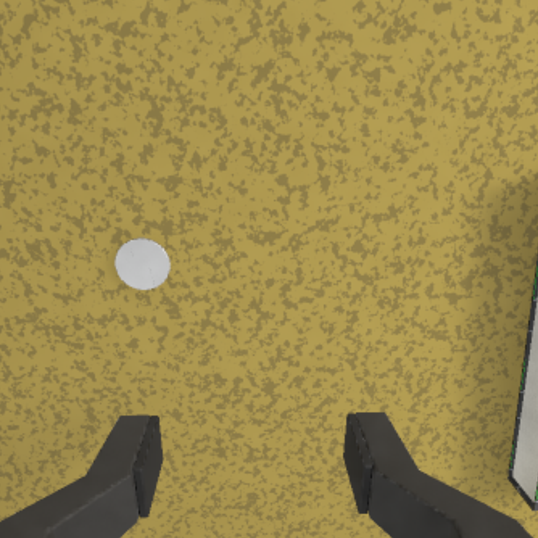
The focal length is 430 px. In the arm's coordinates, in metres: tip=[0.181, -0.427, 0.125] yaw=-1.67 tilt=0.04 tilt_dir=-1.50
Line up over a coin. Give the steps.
Coin: pixel (142, 263)
Spot straight below the gripper: (246, 334)
Offset right in the image ≈ -0.043 m
Offset up in the image ≈ 0.036 m
Image right, in the arm's axes = (cos(yaw), sin(yaw)) = (cos(-1.67), sin(-1.67)) = (-0.099, -0.995)
Image up, in the arm's axes = (-sin(yaw), cos(yaw)) = (0.995, -0.099)
Move = offset right · image right + offset up · image up = -0.043 · (-0.099, -0.995) + 0.036 · (0.995, -0.099) = (0.040, 0.039) m
Goal = tip + move = (0.181, -0.427) + (0.040, 0.039) = (0.221, -0.388) m
Distance to move = √(0.040² + 0.039²) = 0.056 m
Lined up already (within 0.02 m)? 0.056 ≥ 0.02, so no
